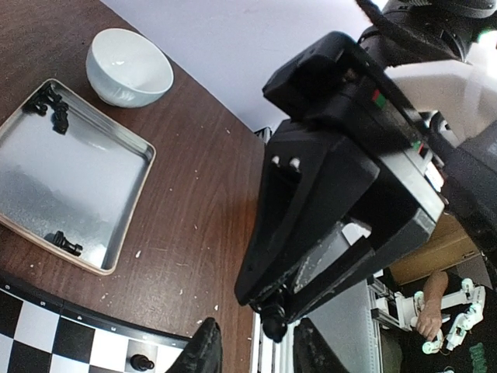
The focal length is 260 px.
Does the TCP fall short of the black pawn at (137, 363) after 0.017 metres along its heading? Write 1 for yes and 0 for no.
1
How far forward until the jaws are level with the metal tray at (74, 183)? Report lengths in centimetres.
14
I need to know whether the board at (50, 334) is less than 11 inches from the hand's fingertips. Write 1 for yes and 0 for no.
1
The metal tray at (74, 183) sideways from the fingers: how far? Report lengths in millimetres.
left by 185
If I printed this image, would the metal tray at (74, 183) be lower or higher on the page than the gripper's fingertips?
higher
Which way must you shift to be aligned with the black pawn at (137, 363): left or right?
left
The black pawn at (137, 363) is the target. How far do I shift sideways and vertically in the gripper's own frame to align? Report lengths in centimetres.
left by 10, down by 12
